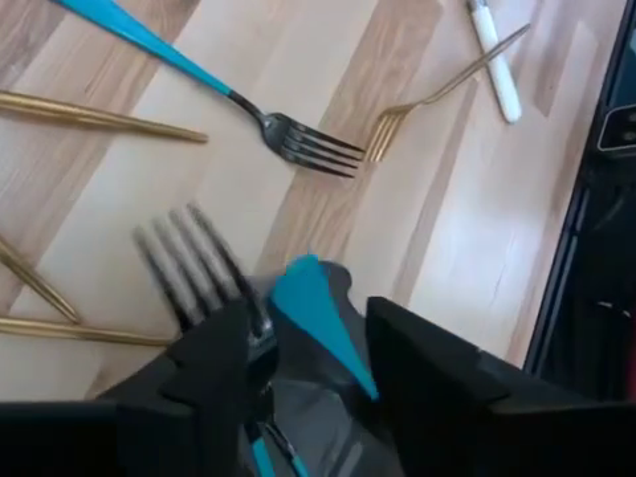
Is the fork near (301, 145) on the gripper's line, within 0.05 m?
Yes
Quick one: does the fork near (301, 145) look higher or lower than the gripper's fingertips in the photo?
Higher
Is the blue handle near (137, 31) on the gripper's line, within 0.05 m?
No
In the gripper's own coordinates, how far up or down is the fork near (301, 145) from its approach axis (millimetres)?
Up by 25 mm
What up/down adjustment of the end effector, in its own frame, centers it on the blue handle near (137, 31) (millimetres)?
Up by 80 mm
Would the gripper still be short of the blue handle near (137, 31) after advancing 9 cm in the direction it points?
Yes
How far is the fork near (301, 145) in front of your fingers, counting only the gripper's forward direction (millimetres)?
143 mm
